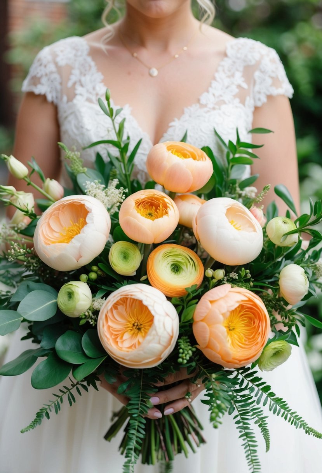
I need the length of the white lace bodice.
Approximately 17.0 inches.

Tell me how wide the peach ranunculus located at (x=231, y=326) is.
I'd put it at 3.7 inches.

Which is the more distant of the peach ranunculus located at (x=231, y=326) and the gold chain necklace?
The farther one is the gold chain necklace.

